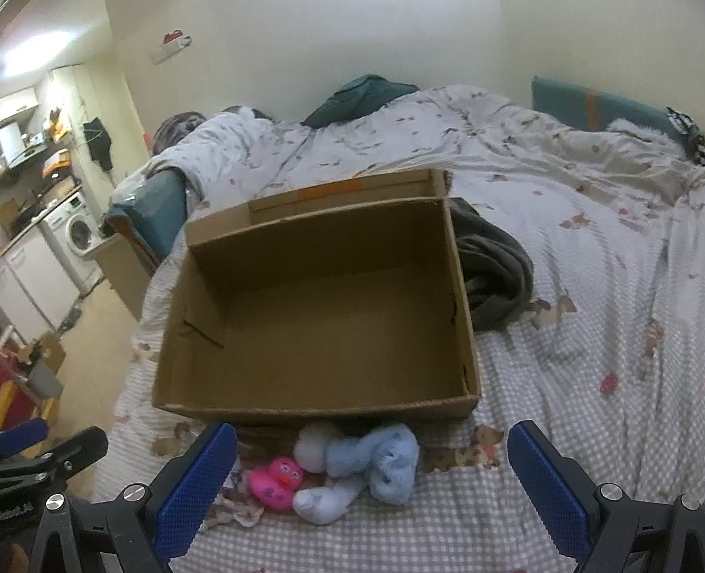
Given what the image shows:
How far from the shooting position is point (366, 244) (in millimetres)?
345

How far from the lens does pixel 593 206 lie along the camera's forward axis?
474 millimetres

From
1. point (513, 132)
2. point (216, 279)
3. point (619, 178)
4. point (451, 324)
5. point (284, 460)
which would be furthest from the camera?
point (513, 132)

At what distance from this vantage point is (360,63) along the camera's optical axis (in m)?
1.393

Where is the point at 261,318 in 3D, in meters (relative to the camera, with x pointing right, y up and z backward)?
(-0.113, -0.037, -0.392)

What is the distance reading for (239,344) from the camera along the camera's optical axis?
380 mm

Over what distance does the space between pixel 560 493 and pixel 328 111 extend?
1632 mm

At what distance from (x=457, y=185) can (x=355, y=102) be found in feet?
3.224

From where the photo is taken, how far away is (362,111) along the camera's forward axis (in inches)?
55.34

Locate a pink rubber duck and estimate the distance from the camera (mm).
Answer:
[273,483], 216 mm

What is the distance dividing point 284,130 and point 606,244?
1.354m

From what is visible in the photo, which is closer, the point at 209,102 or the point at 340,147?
the point at 340,147

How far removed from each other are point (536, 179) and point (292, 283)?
0.582 metres

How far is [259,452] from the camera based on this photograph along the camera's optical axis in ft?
0.919

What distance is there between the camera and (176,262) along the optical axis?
60.8 cm

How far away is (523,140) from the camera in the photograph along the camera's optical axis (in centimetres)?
85.5

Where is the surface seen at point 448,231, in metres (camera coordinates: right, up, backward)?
(0.083, 0.049, -0.275)

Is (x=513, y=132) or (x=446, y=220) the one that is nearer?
(x=446, y=220)
